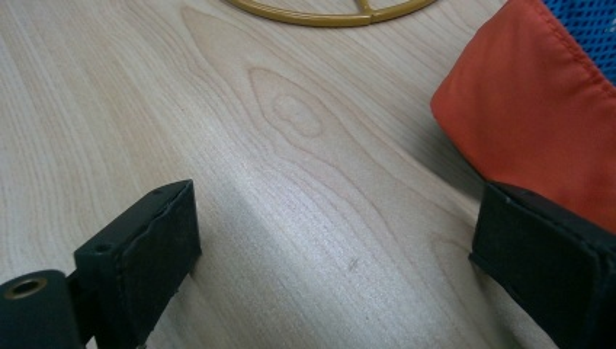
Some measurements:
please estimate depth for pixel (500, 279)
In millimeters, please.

77

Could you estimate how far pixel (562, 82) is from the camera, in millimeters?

82

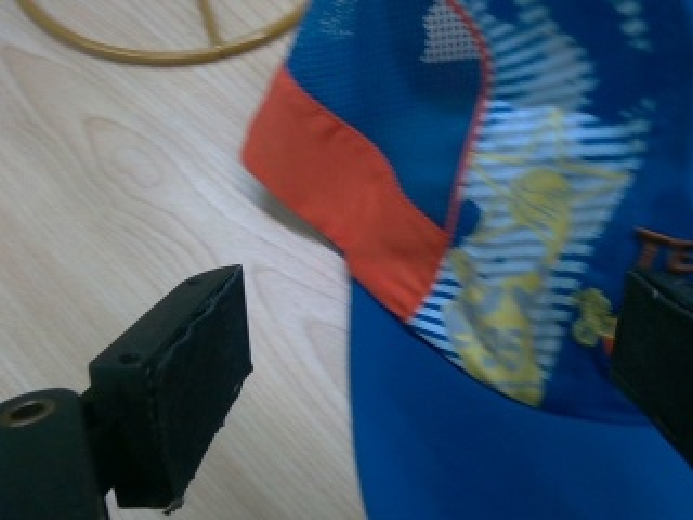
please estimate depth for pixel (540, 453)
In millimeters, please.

138

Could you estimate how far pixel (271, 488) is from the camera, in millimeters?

145

